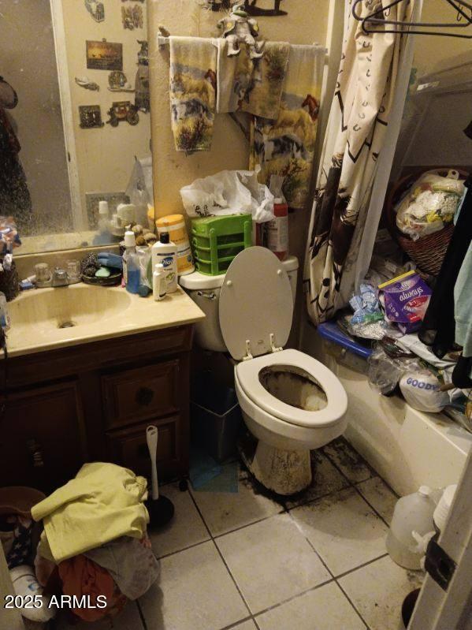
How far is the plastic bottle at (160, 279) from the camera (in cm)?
145.1
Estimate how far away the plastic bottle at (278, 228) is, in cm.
177.9
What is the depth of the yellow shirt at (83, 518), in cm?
116.3
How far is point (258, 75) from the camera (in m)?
1.568
